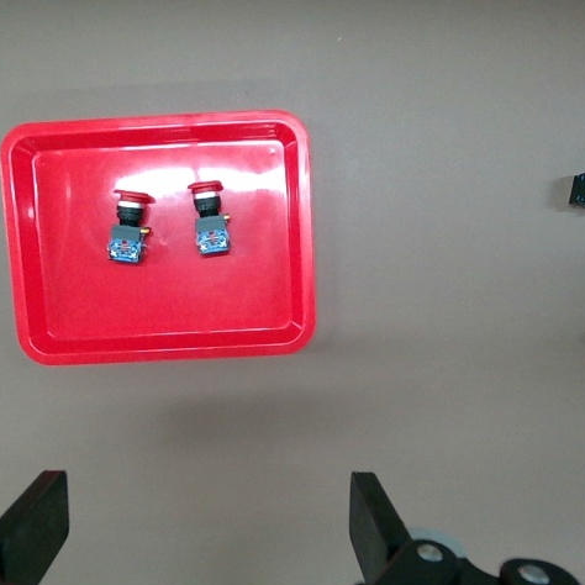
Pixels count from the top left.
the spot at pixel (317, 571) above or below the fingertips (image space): below
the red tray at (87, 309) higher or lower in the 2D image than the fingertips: higher
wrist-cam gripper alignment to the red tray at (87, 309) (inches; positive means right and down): (-7, -1)
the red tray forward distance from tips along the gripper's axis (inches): 16
